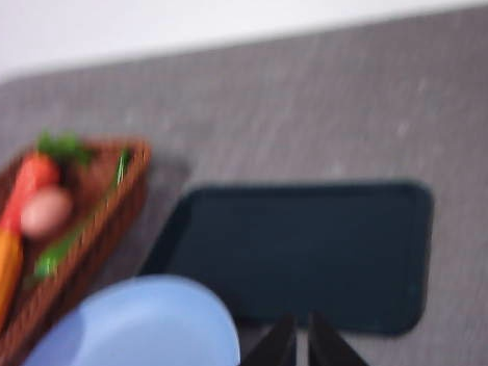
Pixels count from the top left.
### Is 5 in more than the distance from the fingertips to the plate at (x=116, y=365)? (yes/no)
No

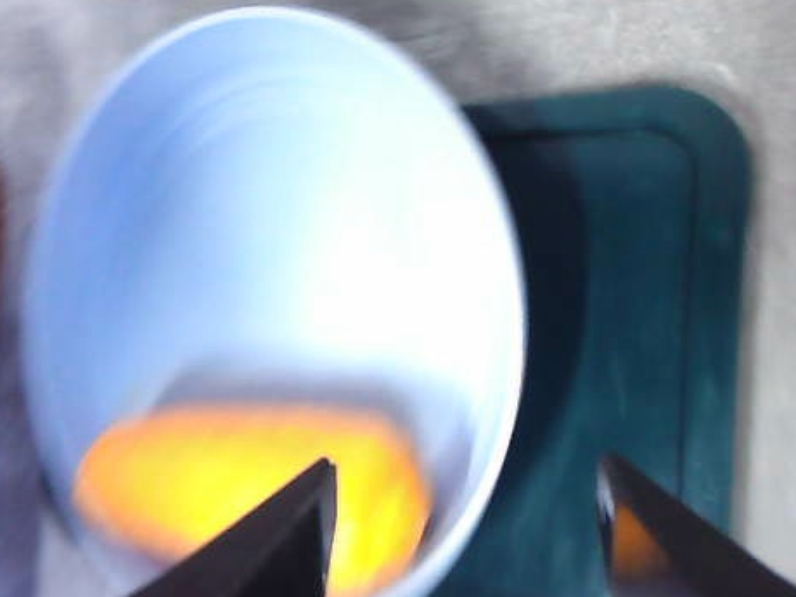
### Is 3 in more than the distance from the fingertips to the orange cob at (x=229, y=487)? (yes/no)
No

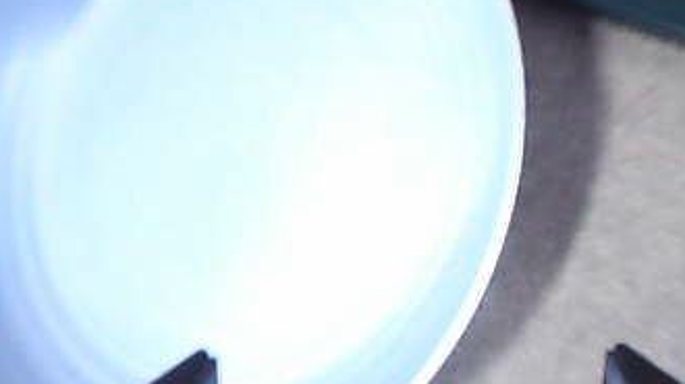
### Is 20 in more than the distance from the fingertips to the plate at (x=225, y=133)? (yes/no)
Yes

